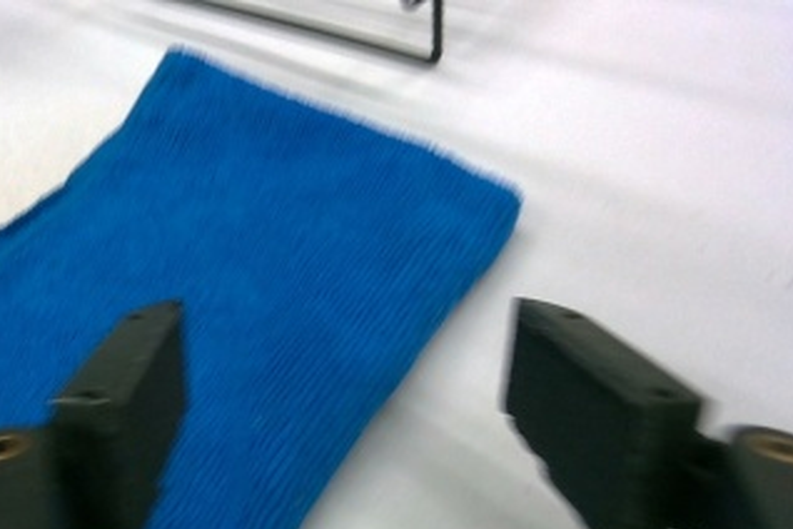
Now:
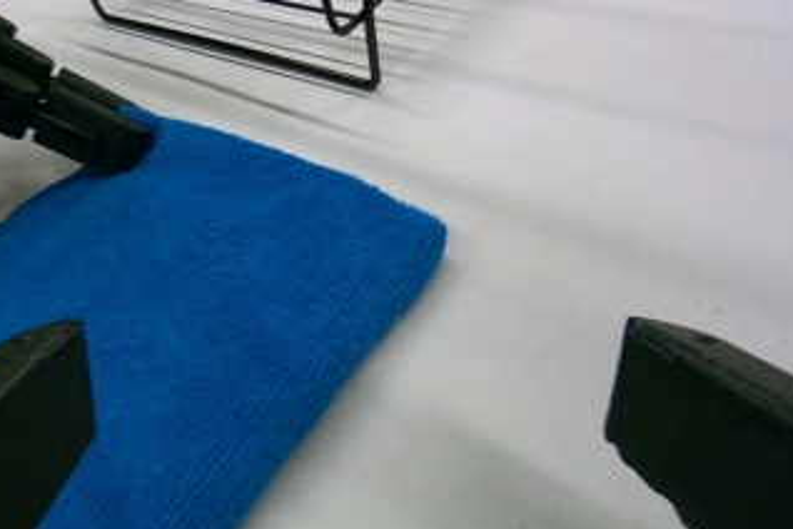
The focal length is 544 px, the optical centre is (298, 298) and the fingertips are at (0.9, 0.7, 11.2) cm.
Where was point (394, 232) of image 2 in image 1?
[473, 197]
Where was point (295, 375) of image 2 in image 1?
[388, 331]
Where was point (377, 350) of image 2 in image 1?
[459, 310]
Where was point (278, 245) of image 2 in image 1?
[355, 210]
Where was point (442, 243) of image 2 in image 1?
[519, 209]
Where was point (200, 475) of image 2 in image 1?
[304, 424]
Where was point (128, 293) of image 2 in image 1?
[204, 257]
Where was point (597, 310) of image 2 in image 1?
[670, 279]
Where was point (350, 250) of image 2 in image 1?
[430, 215]
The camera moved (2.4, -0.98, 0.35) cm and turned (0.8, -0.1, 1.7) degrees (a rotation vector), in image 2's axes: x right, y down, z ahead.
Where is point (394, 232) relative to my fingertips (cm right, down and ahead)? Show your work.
Same point in image 1: (473, 197)
Lens distortion: small
Without the rotation = (473, 197) rotated by (-0.8, 0.1, -1.7) degrees = (471, 200)
Disparity in x = 471 - 394 = 77 px
Pixels from centre = 471 - 298 = 173 px
Depth = (focal length * move right - pixels from centre * move ahead) / disparity = (544 * 2.4 - 173 * 0.35) / 77 = (1305.6 - 60.55) / 77 = 1245.05 / 77 = 16.2 cm
Right of the camera = (x - centre x) * depth / focal length = (394 - 298) * 16.2 / 544 = 2.9 cm
Down from the camera = (y - centre y) * depth / focal length = (232 - 298) * 16.2 / 544 = -2.0 cm
Offset = (right, down, depth) - fingertips = (2.9, -2.0, 16.2) - (0.9, 0.7, 11.2) = (2.0, -2.7, 5.0) cm
Between the fingers? no
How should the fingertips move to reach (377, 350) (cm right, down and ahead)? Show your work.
Same point in image 1: (459, 310)
Lens distortion: small
Without the rotation = (459, 310) rotated by (-0.8, 0.1, -1.7) degrees = (460, 313)
Disparity in x = 460 - 377 = 83 px
Pixels from centre = 460 - 298 = 162 px
Depth = (focal length * move right - pixels from centre * move ahead) / disparity = (544 * 2.4 - 162 * 0.35) / 83 = (1305.6 - 56.7) / 83 = 1248.9 / 83 = 15.0 cm
Right of the camera = (x - centre x) * depth / focal length = (377 - 298) * 15.0 / 544 = 2.2 cm
Down from the camera = (y - centre y) * depth / focal length = (350 - 298) * 15.0 / 544 = 1.4 cm
Offset = (right, down, depth) - fingertips = (2.2, 1.4, 15.0) - (0.9, 0.7, 11.2) = (1.3, 0.7, 3.8) cm
Between the fingers? no
